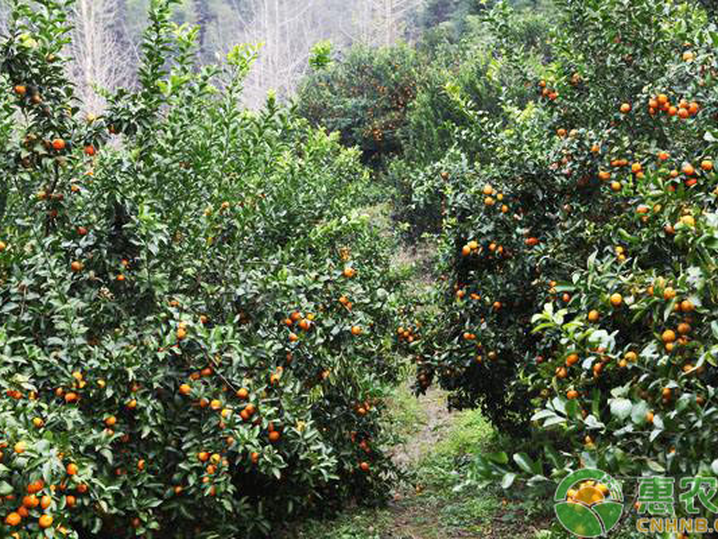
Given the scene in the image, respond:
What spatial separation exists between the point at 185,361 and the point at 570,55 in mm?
3417

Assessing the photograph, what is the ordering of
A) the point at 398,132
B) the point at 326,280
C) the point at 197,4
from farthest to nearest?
1. the point at 197,4
2. the point at 398,132
3. the point at 326,280

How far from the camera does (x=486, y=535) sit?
14.2 ft

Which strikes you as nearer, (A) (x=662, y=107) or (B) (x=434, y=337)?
(A) (x=662, y=107)

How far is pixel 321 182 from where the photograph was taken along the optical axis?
20.4 ft

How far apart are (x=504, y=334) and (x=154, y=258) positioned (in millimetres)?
2345

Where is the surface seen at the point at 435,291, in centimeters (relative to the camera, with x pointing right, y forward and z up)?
(62, 541, -18)

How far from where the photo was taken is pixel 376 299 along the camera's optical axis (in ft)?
15.6

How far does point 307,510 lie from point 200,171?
7.40 ft

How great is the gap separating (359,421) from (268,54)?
1749 cm

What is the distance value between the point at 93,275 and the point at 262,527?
1702 mm

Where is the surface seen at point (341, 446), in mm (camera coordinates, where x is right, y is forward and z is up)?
(-112, 4322, -1138)

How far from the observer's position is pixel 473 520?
461 centimetres

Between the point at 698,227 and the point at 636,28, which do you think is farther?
the point at 636,28

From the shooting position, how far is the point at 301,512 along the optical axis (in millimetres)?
4396

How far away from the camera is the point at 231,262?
412 centimetres

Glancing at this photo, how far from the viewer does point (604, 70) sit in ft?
14.9

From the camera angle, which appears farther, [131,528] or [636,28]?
[636,28]

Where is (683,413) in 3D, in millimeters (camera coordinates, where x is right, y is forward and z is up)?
(1016, 2090, -449)

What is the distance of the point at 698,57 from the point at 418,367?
9.31 ft

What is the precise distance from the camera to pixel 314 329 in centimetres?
400

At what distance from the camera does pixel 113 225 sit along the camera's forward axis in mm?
3594

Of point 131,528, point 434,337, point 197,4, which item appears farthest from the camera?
point 197,4
